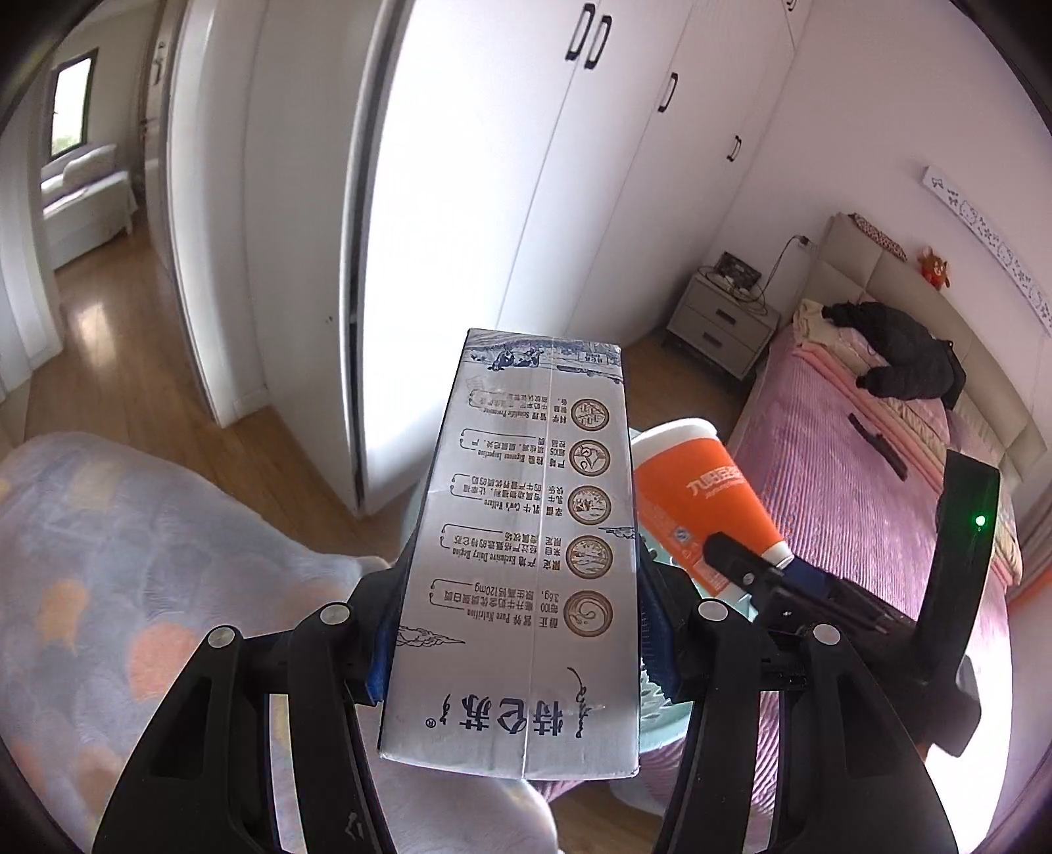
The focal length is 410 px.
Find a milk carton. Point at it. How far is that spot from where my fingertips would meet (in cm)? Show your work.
Where the fingertips would meet: pixel (526, 540), depth ≈ 13.1 cm
Milk carton: pixel (526, 545), depth ≈ 9.8 cm
Forward = object depth - fingertip depth = 9.8 - 13.1 = -3.3 cm
Right of the fingertips ≈ 0.0 cm
Down from the fingertips ≈ -0.7 cm
Distance = √(forward² + right² + down²) = √((-3.3)² + 0.0² + (-0.7)²) = 3.4 cm
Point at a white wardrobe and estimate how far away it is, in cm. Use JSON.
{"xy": [592, 196], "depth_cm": 77.0}
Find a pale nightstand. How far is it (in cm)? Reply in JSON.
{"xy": [720, 315], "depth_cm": 170.1}
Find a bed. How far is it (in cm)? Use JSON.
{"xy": [855, 473], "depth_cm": 77.9}
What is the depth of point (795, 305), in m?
1.663
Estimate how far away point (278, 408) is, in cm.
103.6
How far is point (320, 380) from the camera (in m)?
0.693
